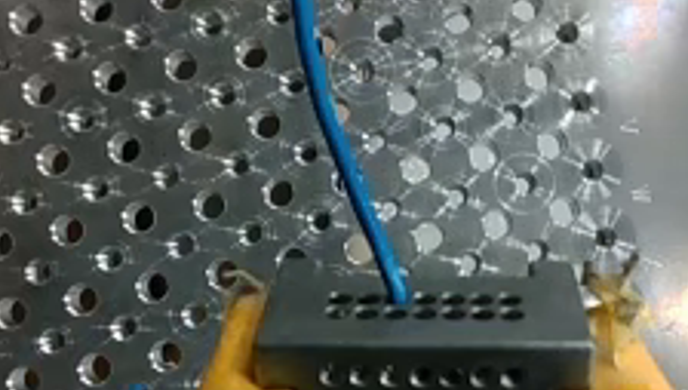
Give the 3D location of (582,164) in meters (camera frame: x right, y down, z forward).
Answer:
(0.073, -0.010, 0.280)

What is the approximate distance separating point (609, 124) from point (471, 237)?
0.055 m

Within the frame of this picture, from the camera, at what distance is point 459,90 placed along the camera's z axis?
0.281 m

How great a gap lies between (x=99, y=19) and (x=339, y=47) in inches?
2.78

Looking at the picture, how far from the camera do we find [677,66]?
0.282 m

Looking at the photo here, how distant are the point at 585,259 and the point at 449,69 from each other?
71mm

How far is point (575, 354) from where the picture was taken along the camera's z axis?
0.376ft

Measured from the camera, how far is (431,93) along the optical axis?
0.923 feet

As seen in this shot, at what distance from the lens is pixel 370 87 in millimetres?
281

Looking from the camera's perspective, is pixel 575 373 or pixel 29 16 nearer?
pixel 575 373

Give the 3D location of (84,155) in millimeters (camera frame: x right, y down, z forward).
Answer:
(-75, -11, 279)

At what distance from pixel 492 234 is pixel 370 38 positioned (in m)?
0.069

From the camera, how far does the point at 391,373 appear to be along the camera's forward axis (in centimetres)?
11.9

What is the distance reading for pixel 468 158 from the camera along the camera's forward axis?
280 mm

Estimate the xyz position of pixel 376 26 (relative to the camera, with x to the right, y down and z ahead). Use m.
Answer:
(0.010, -0.050, 0.283)

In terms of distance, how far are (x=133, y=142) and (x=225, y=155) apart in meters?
0.028

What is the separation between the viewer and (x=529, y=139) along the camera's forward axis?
0.920 feet

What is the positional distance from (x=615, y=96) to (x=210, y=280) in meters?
0.135

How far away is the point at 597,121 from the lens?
28.1 cm

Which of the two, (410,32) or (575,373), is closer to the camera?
(575,373)
